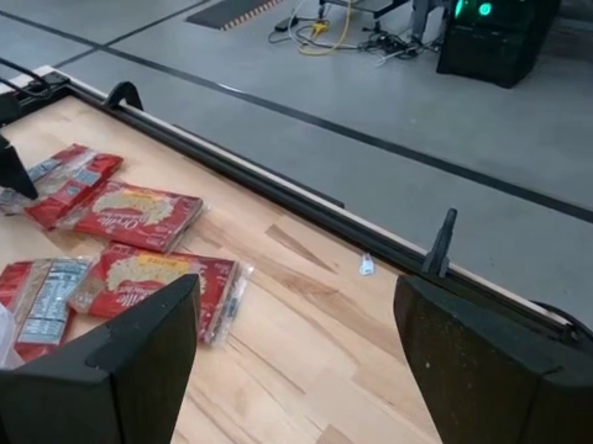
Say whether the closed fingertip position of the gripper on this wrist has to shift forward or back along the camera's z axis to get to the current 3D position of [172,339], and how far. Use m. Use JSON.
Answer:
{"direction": "back", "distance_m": 0.028}

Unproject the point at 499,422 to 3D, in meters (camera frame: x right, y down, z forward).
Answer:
(0.034, 0.033, 0.069)

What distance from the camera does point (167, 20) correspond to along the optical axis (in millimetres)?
3670

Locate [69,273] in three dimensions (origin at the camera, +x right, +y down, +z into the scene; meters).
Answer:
(-0.260, 0.059, 0.442)

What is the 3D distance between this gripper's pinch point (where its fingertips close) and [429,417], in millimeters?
316

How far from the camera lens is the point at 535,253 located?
5.482 ft

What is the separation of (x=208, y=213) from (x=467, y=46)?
270.9 centimetres

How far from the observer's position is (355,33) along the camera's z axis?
10.523 ft

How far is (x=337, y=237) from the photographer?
0.514 meters

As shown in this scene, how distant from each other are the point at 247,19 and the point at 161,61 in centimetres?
98.7

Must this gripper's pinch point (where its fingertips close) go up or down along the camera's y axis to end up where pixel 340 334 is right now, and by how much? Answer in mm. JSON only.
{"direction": "down", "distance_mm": 96}

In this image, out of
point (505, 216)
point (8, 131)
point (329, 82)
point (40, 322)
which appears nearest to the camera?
point (40, 322)

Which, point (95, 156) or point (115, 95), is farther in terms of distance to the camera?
point (115, 95)

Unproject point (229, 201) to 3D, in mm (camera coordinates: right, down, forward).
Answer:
(-95, -28, 562)

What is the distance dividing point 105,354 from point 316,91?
8.909 ft

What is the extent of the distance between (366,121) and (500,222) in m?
0.955

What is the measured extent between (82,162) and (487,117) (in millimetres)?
2347

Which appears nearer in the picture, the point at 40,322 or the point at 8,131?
the point at 40,322

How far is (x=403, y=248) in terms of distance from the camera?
1.603ft

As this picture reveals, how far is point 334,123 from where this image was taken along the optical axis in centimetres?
236.8

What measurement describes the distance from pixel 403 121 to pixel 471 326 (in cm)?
245.0

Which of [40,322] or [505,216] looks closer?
[40,322]

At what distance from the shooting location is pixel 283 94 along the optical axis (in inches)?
102.85

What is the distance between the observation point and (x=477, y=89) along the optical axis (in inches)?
104.17

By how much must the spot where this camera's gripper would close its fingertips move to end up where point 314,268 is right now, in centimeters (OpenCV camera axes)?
(1.9, 3.5, 36.9)

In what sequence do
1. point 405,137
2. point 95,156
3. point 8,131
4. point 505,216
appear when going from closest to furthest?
point 95,156
point 8,131
point 505,216
point 405,137

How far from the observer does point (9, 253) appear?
490 mm
